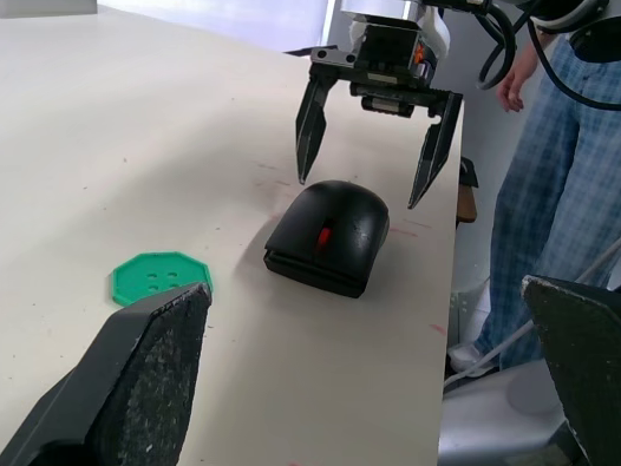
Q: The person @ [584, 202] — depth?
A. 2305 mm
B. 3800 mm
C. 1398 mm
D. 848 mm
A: D.
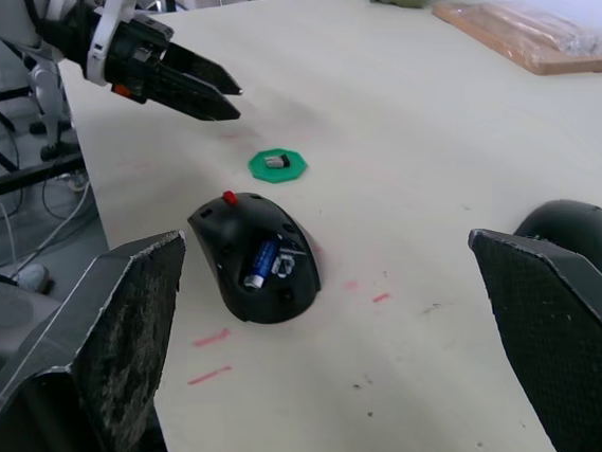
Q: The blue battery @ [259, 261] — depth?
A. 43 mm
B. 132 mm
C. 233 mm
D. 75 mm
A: C.
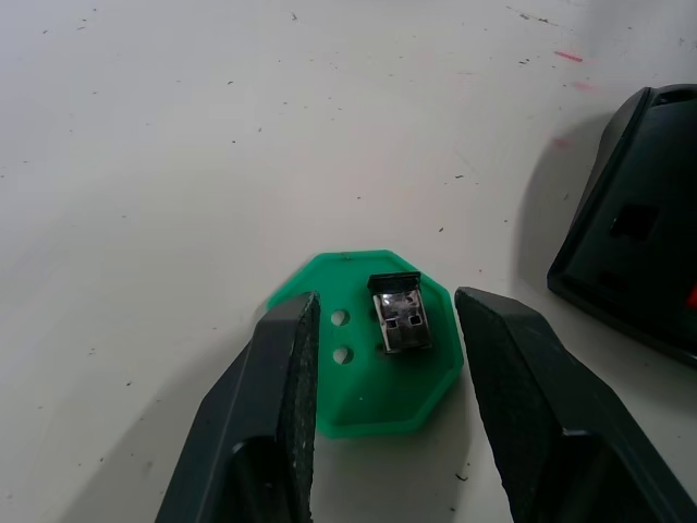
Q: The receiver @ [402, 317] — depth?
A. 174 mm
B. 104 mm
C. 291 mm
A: B.
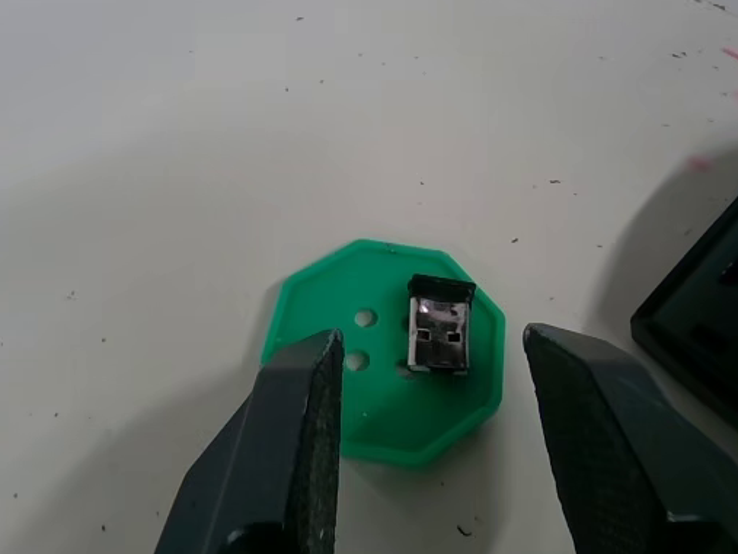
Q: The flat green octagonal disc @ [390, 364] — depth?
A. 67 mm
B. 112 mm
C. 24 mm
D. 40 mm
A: B.
